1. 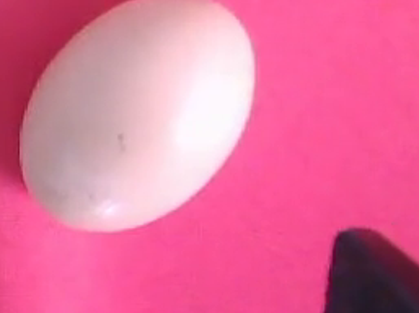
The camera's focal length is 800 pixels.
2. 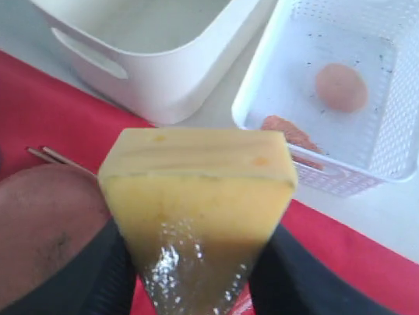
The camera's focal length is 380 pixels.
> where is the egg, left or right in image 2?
Right
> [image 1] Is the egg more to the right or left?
Left
